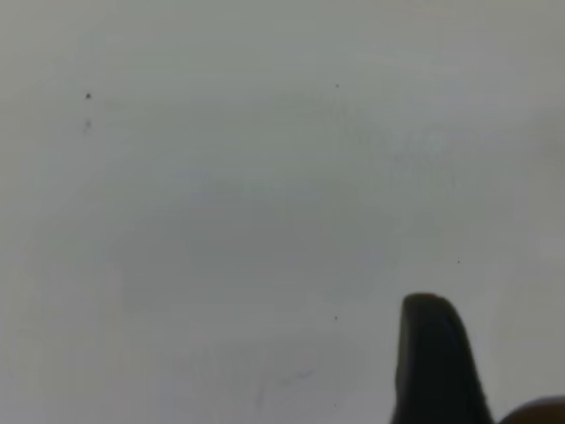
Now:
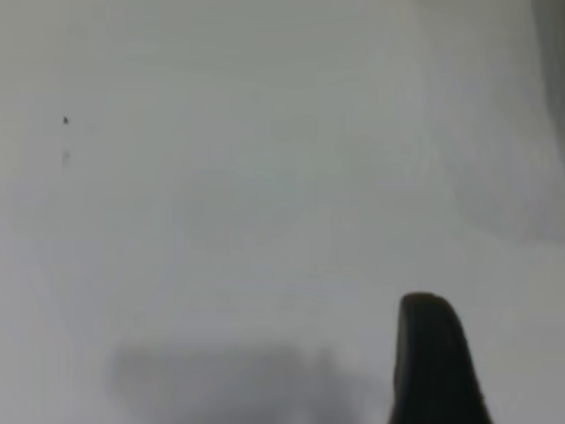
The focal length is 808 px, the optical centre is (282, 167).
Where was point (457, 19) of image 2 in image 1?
[441, 9]
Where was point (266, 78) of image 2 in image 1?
[270, 57]
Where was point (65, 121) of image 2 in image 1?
[87, 92]
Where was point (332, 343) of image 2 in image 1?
[335, 280]
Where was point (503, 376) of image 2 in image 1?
[502, 309]
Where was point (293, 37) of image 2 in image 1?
[294, 24]
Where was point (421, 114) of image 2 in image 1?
[412, 84]
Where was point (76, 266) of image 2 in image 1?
[91, 213]
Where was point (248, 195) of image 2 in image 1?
[253, 152]
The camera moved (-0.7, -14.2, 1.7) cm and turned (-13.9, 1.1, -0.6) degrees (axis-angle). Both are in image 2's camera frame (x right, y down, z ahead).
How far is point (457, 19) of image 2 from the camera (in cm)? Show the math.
Same point in image 1: (441, 9)
Lens distortion: small
Corrected for the turn = (441, 9) rotated by (13.9, -1.1, 0.6) degrees = (440, -206)
Shift in y = -206 - 19 = -225 px
Pixels from centre = -206 - 167 = -373 px
Depth = (focal length * move down - pixels from centre * move ahead) / shift = (808 * (-14.2) - (-373) * 1.7) / (-225) = (-11473.6 - (-634.1)) / (-225) = -10839.5 / (-225) = 48.2 cm
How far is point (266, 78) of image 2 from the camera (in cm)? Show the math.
Same point in image 1: (270, 57)
Lens distortion: small
Corrected for the turn = (270, 57) rotated by (13.9, -1.1, 0.6) degrees = (255, -154)
Shift in y = -154 - 78 = -232 px
Pixels from centre = -154 - 167 = -321 px
Depth = (focal length * move down - pixels from centre * move ahead) / shift = (808 * (-14.2) - (-321) * 1.7) / (-232) = (-11473.6 - (-545.7)) / (-232) = -10927.9 / (-232) = 47.1 cm
